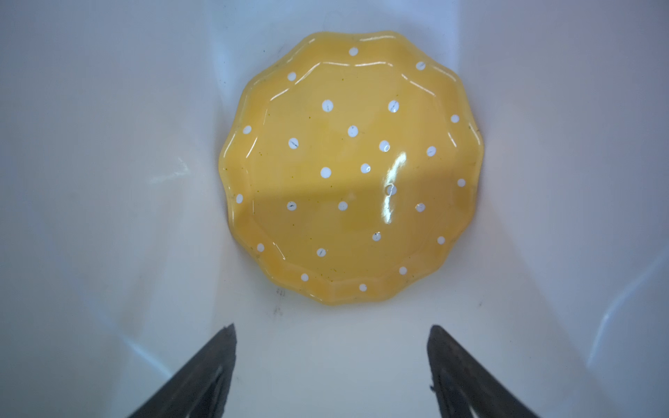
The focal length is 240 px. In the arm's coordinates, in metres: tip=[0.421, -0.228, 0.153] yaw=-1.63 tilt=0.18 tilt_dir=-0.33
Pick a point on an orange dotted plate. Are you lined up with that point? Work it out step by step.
Orange dotted plate: pixel (351, 166)
Spot straight below the gripper: (323, 227)
Offset right in the image: about 0.023 m
Offset up in the image: about 0.048 m
Image right, in the arm's axes = (cos(yaw), sin(yaw)) = (cos(-1.63), sin(-1.63)) = (-0.059, -0.998)
Image up, in the arm's axes = (-sin(yaw), cos(yaw)) = (0.998, -0.059)
Move = offset right * image right + offset up * image up = 0.023 * (-0.059, -0.998) + 0.048 * (0.998, -0.059) = (0.047, -0.026) m
Goal = tip + move = (0.421, -0.228) + (0.047, -0.026) = (0.468, -0.254) m
Distance to move = sqrt(0.047^2 + (-0.026)^2) = 0.054 m
Lined up (within 0.02 m)? 0.054 >= 0.02, so no
